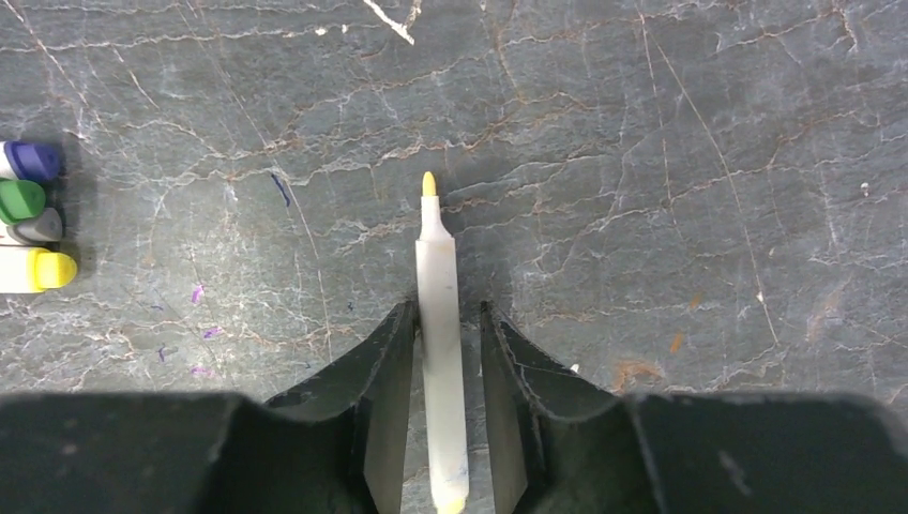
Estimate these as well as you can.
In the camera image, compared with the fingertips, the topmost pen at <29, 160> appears higher.
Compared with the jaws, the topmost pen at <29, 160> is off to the left.
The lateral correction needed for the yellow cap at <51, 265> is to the left.
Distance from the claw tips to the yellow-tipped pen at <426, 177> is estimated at 0.043 m.
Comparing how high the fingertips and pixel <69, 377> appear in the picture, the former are higher.
